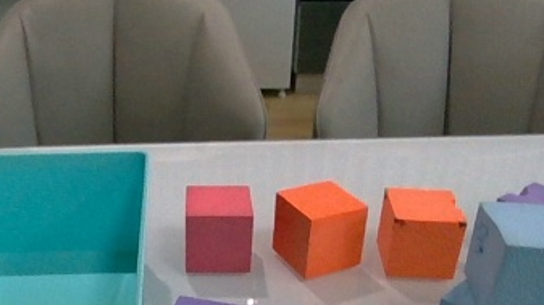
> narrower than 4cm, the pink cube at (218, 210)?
no
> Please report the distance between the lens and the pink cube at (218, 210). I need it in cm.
55.6cm
